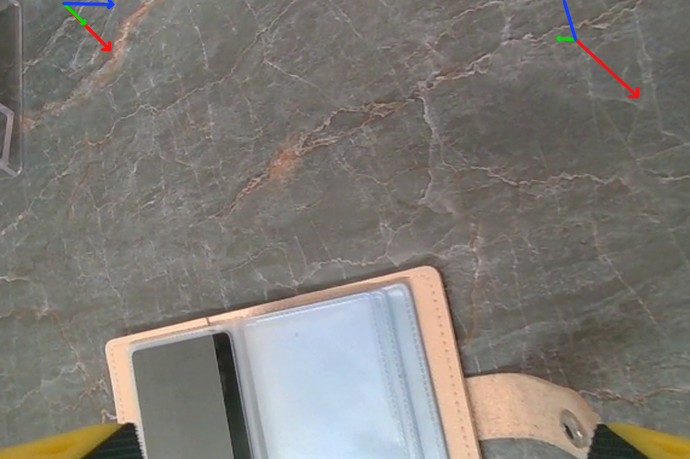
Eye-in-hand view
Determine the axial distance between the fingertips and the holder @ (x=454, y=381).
Close to 6.2 cm.

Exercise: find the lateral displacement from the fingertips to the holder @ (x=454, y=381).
3.2 cm to the right.

